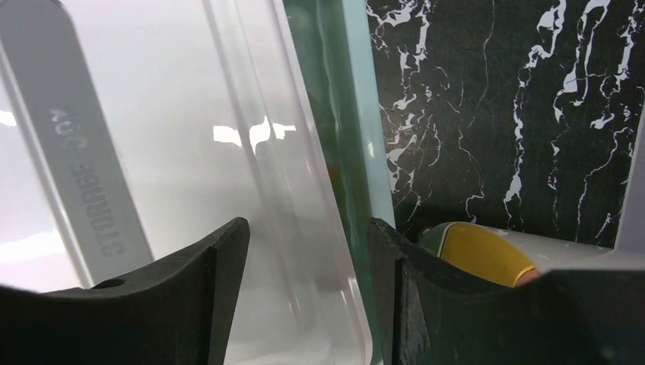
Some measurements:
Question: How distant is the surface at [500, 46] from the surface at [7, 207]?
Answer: 37.8 centimetres.

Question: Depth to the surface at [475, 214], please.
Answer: 32.3 centimetres.

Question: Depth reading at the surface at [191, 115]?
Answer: 15.9 centimetres.

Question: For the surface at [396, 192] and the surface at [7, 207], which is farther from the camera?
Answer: The surface at [396, 192].

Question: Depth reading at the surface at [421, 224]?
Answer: 32.4 centimetres.

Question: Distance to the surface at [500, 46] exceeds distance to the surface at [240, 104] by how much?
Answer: 14.3 centimetres.

